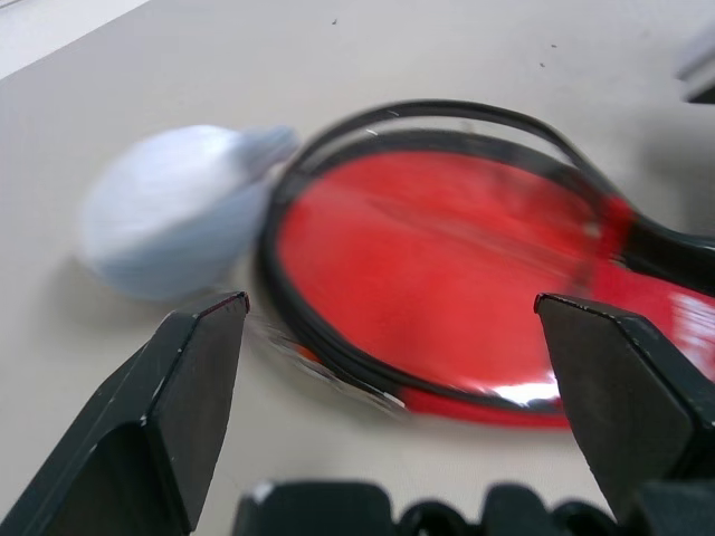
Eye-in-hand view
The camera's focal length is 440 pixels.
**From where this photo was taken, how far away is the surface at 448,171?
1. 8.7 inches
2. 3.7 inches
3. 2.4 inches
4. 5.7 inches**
1.

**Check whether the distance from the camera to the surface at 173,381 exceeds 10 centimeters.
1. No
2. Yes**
1.

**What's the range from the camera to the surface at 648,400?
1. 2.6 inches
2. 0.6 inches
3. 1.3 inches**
1.

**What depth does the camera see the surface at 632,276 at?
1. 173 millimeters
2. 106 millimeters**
1.

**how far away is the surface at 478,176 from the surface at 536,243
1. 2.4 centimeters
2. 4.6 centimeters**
2.

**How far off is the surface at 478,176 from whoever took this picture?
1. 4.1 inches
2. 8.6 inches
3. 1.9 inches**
2.

